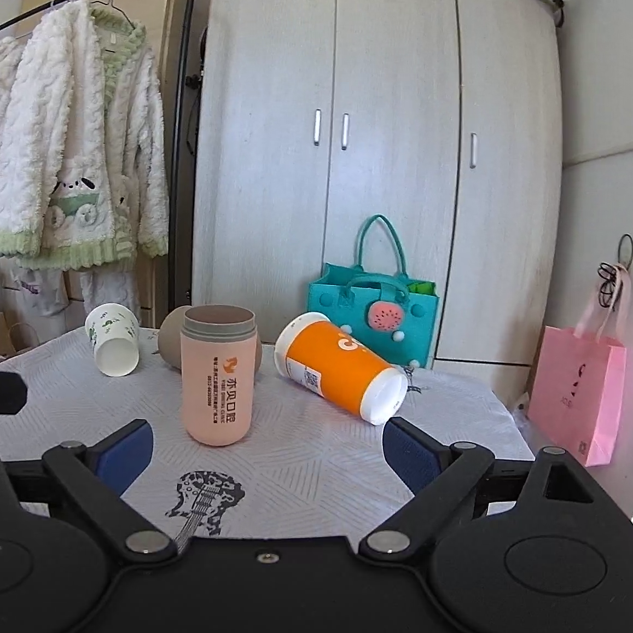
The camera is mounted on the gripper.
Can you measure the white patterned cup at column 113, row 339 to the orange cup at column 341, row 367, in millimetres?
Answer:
252
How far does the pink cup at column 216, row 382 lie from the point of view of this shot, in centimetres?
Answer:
31.6
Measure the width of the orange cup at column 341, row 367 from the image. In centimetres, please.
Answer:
6.9
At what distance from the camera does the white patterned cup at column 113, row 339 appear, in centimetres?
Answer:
44.0
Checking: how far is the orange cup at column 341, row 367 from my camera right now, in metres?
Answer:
0.406
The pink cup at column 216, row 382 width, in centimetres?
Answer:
5.9
